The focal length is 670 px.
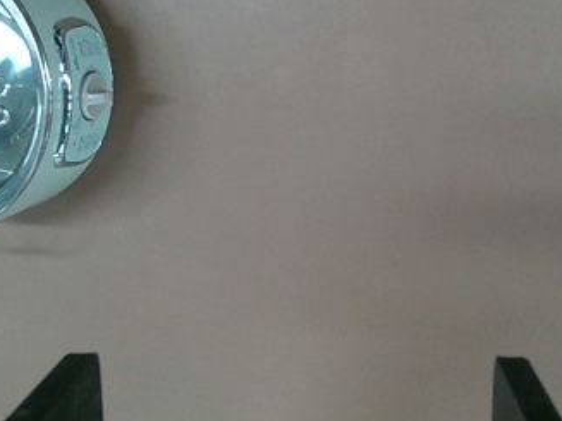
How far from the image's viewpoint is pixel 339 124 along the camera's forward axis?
618 millimetres

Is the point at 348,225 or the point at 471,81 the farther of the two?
the point at 348,225

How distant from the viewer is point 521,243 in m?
0.622

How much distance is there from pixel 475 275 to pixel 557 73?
206 millimetres

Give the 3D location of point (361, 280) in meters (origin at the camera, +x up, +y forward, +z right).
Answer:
(-0.068, 0.656, 0.080)

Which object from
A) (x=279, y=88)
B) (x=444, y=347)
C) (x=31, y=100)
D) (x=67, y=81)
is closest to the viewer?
(x=67, y=81)

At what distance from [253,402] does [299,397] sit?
0.159 feet

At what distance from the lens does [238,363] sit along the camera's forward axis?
700 mm

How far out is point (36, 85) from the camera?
1.672ft

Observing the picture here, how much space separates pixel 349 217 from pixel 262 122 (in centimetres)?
12.3

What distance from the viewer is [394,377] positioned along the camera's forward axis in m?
0.679

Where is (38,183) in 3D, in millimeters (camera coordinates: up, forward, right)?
(24, 558, -195)

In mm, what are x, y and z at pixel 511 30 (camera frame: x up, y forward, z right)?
(162, 571, 207)

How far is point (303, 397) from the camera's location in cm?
70.0

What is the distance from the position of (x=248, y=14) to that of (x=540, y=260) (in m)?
0.360

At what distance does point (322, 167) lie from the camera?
24.88 inches

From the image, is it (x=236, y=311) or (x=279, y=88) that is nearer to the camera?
(x=279, y=88)

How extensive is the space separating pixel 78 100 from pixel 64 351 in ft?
0.998

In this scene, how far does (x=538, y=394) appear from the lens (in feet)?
0.426

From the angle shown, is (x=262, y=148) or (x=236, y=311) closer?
(x=262, y=148)

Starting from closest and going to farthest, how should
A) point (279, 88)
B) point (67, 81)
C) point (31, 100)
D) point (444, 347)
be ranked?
point (67, 81) < point (31, 100) < point (279, 88) < point (444, 347)

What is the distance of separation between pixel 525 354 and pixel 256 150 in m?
0.329

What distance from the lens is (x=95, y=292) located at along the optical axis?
2.308ft
